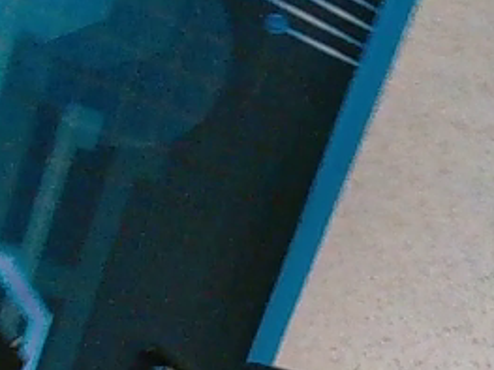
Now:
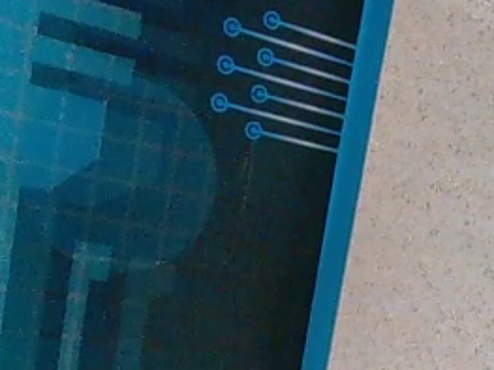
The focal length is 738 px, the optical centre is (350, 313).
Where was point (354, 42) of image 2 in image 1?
out of view
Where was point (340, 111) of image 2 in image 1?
[370, 23]
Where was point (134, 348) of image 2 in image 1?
[109, 227]
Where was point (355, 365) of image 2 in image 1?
[334, 291]
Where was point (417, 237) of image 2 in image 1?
[426, 173]
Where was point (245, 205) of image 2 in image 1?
[252, 102]
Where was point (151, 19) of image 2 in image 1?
out of view
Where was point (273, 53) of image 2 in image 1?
out of view
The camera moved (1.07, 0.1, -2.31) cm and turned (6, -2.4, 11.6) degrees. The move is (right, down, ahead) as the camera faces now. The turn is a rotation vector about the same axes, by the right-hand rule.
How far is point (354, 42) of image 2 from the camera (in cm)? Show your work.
In image 1: out of view, so can't triangulate
Estimated depth ≈ 77.3 cm
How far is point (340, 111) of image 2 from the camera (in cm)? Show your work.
In image 1: (370, 23)
Lens distortion: small
With the camera's turn undone = (370, 23) rotated by (-6, 2.4, -11.6) degrees = (350, 107)
Parallax in x = 350 - 340 = 10 px
Pixels from centre = 350 - 350 = 0 px
Depth = (focal length · move right - pixels from centre · move ahead) / parallax = (738 · 1.07 - 0 · (-2.31)) / 10 = (789.66 - 0) / 10 = 789.66 / 10 = 79.0 cm
